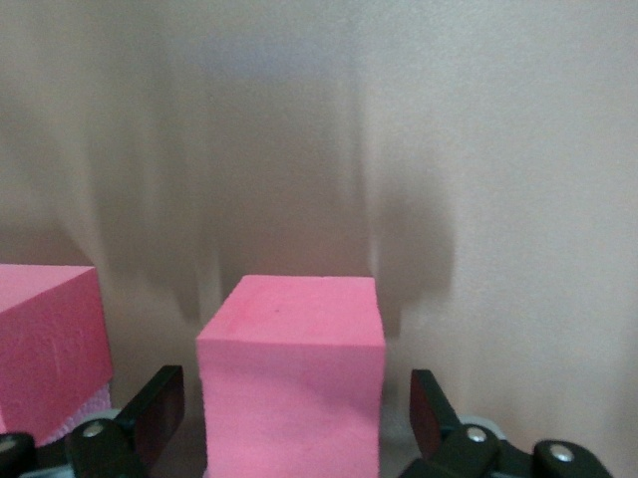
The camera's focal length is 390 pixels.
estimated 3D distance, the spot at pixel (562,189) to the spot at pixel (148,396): 6.9 inches.
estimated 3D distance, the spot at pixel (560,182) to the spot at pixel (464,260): 2.0 inches.
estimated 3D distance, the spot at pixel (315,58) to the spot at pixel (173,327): 5.5 inches.
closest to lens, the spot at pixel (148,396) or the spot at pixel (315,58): The spot at pixel (148,396).
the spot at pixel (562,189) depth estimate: 6.2 inches.
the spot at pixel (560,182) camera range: 6.2 inches.
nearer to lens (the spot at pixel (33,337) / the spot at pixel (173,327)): The spot at pixel (33,337).
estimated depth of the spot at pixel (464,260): 6.6 inches.
